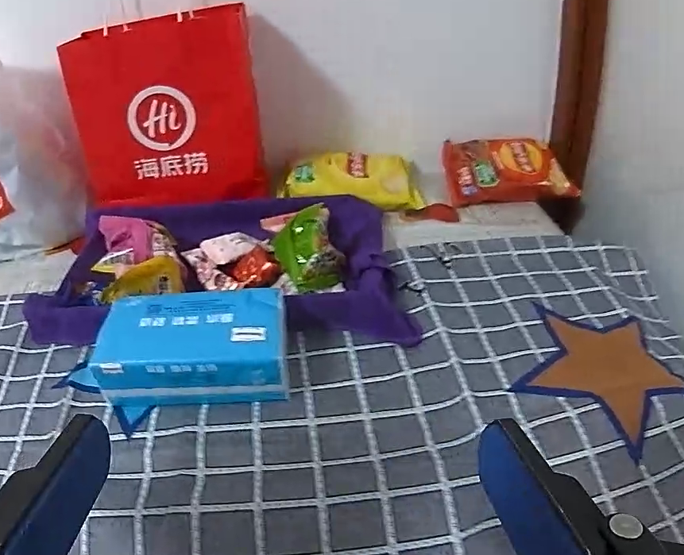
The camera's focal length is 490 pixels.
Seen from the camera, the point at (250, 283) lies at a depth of 18.8 in.
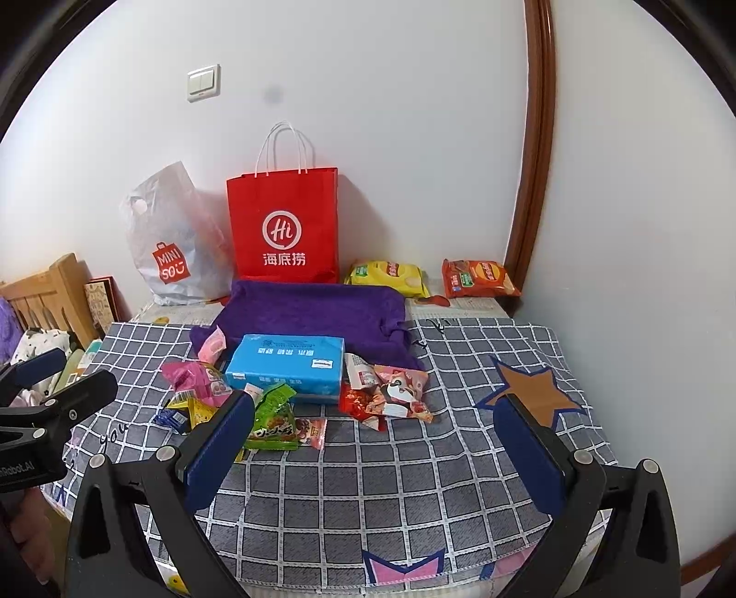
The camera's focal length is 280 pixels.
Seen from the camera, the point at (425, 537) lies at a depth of 8.5 in.
